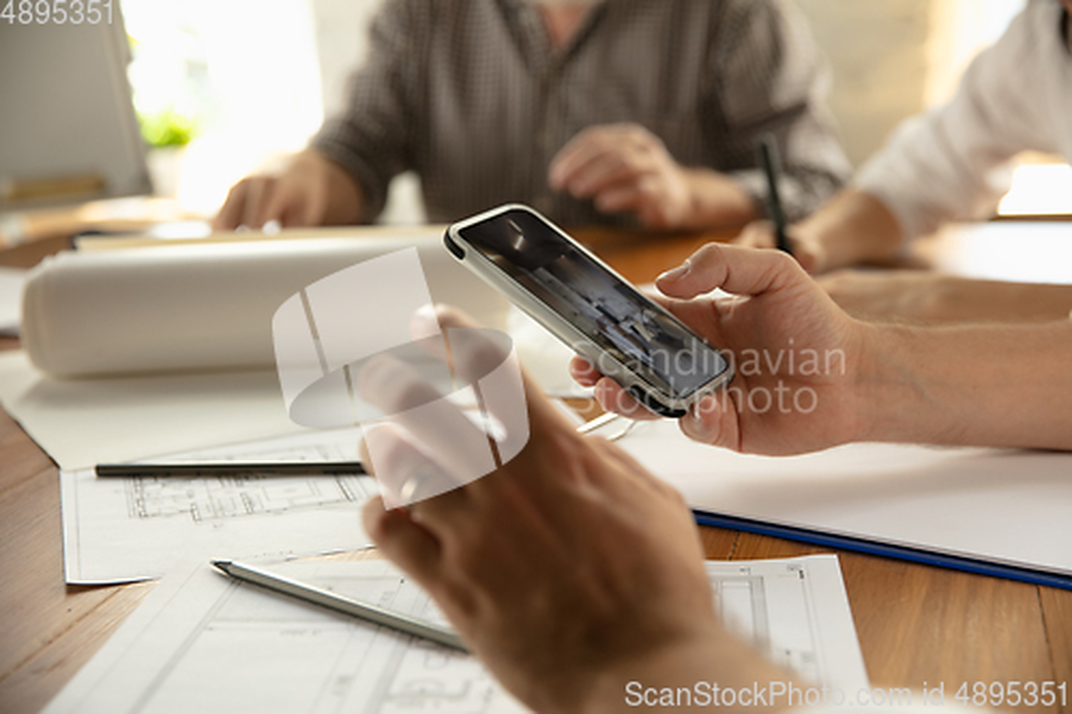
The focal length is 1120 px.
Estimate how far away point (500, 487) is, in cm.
40.1
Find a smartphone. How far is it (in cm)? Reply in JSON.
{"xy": [590, 307], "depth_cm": 51.4}
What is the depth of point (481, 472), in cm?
39.7
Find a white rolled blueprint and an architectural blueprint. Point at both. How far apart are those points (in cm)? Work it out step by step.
White rolled blueprint: pixel (202, 303), depth ≈ 70.6 cm
Architectural blueprint: pixel (213, 511), depth ≈ 52.2 cm
Difference in the image plane ≈ 12.1 cm
Depth difference = 70.6 − 52.2 = 18.4 cm
Distance = √(difference in the image plane² + depth difference²) = √(12.1² + 18.4²) = 22.0 cm
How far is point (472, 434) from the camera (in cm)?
39.5
